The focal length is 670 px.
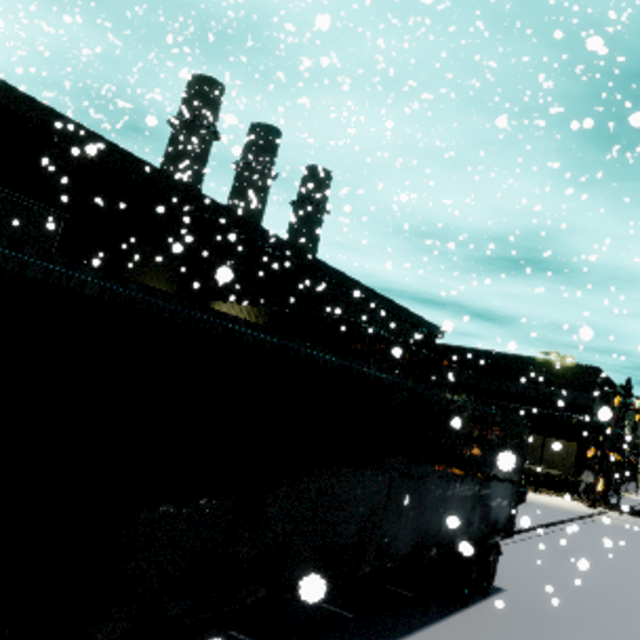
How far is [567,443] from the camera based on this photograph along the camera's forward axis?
51850 mm

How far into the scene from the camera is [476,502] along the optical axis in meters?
13.7

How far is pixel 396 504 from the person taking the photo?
1044 cm

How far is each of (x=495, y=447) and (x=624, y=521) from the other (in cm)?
3385

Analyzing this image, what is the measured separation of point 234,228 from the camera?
1218 inches

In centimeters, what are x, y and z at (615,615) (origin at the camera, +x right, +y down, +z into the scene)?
(703, 694, 1557)

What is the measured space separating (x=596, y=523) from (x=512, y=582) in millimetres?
23341

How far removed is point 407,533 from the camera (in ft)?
35.8

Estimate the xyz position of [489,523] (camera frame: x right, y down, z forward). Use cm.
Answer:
(377, 439, 1456)

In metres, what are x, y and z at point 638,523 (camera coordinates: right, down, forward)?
(21.19, 13.35, 43.06)

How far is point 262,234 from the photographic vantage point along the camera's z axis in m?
32.6

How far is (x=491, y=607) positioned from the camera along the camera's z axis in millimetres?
14198

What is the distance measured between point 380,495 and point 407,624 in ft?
11.4

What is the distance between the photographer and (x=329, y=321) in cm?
2622

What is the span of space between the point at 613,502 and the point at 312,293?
35.6m

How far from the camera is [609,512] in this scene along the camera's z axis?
148 feet
